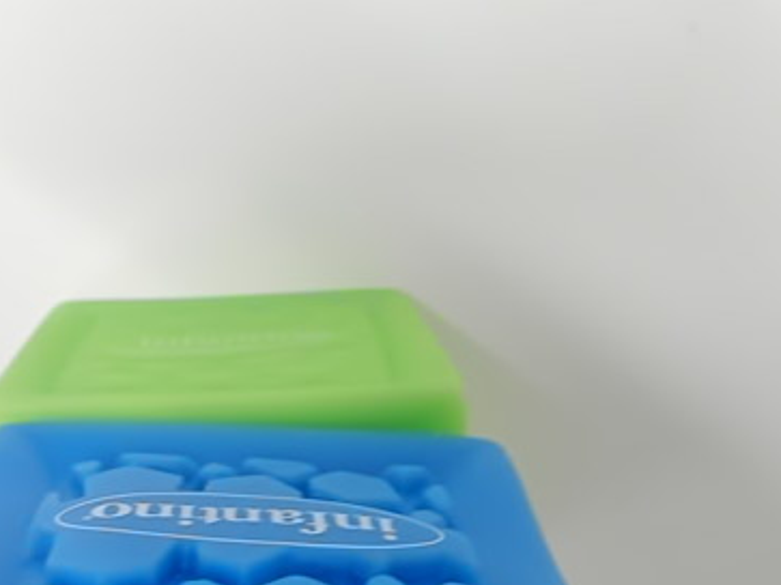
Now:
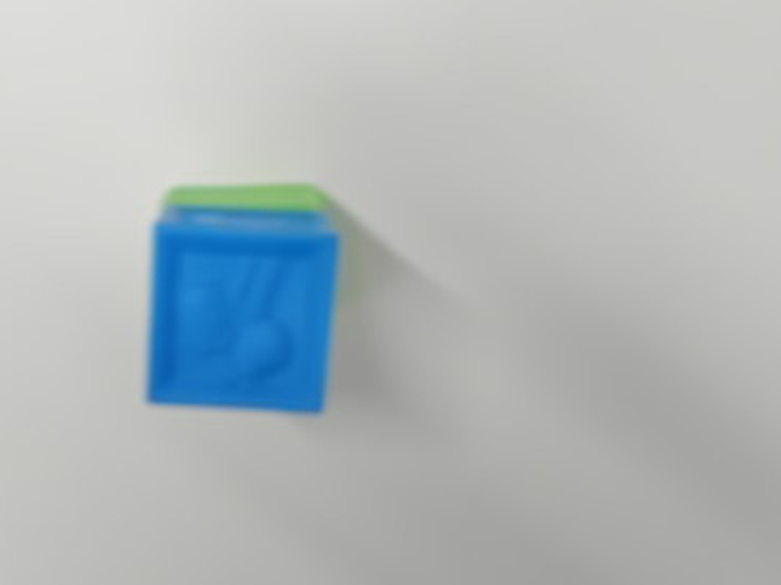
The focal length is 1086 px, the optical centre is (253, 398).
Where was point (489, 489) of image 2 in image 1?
out of view
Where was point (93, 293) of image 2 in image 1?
out of view
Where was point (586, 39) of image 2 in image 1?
out of view
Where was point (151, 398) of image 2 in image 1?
out of view
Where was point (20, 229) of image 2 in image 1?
out of view
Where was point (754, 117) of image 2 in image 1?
out of view
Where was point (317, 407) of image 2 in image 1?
out of view
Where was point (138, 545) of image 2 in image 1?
out of view
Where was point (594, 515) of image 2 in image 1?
out of view
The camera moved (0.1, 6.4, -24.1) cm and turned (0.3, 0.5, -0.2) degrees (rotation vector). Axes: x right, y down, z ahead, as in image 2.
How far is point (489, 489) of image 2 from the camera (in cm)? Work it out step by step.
In image 1: out of view, so can't triangulate
Depth by eye ≈ 44.7 cm
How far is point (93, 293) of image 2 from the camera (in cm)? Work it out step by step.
In image 1: out of view, so can't triangulate
Depth by eye ≈ 42.4 cm
